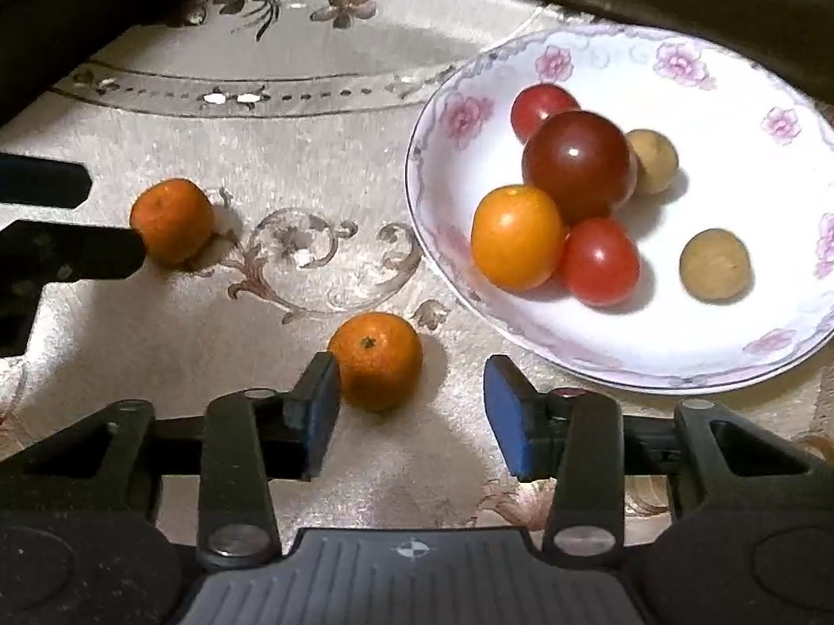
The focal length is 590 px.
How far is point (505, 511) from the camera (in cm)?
16.2
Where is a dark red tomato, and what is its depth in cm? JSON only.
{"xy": [580, 164], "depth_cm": 18.8}
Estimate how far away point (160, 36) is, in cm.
34.7
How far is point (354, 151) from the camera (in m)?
0.267
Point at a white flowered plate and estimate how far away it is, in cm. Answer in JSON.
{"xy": [770, 302], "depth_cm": 18.2}
